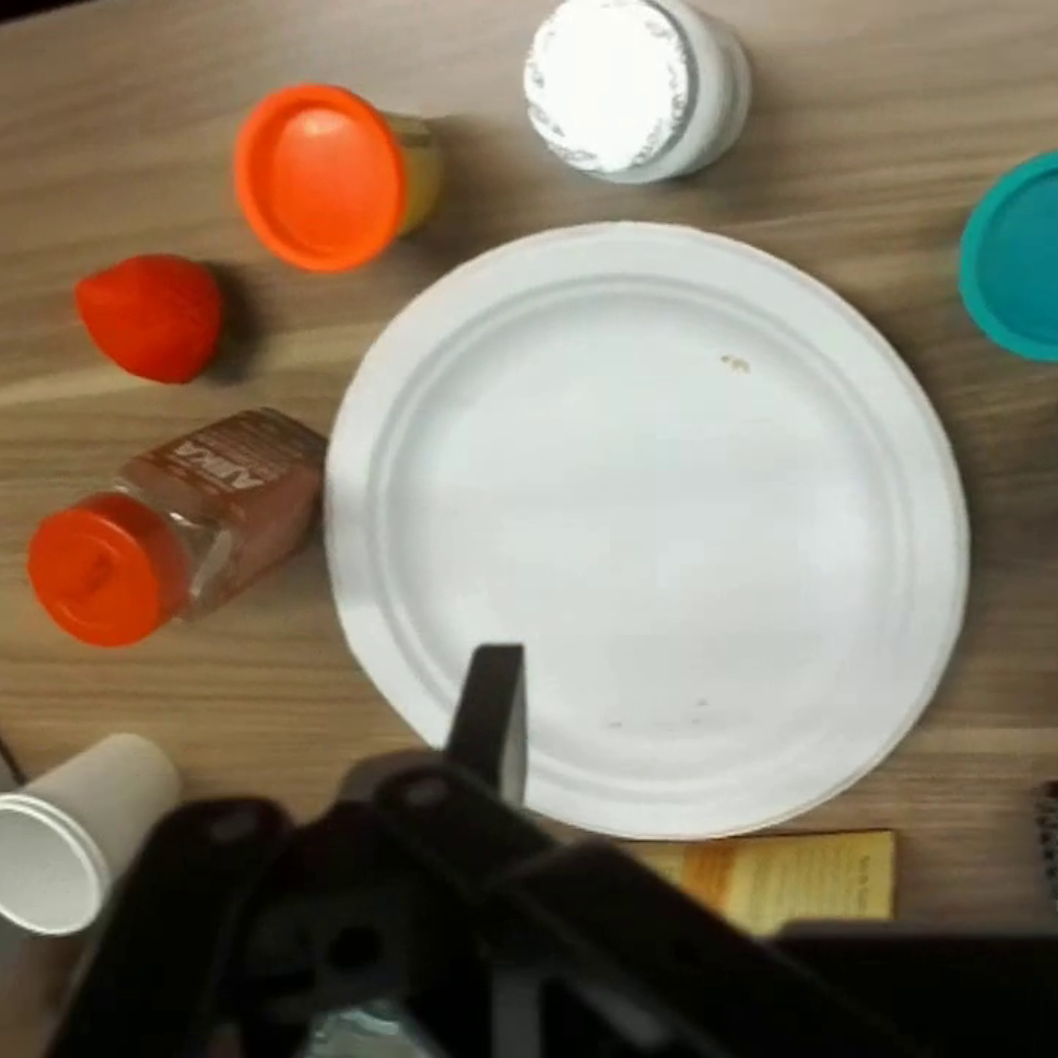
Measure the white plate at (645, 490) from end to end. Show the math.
Physical span ~ 21.7 cm
Opposite edges: (326, 531), (967, 531)
Span in the image = 967 - 326 = 641 px
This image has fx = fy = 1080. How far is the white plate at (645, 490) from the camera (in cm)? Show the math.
Depth = focal length * physical span / span in the image = 1080 * 21.7 / 641 = 36.6 cm
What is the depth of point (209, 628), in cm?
44.2
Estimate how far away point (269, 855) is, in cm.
10.3
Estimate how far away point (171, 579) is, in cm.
31.1
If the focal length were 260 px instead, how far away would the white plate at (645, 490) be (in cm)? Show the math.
Depth = focal length * physical span / span in the image = 260 * 21.7 / 641 = 8.8 cm
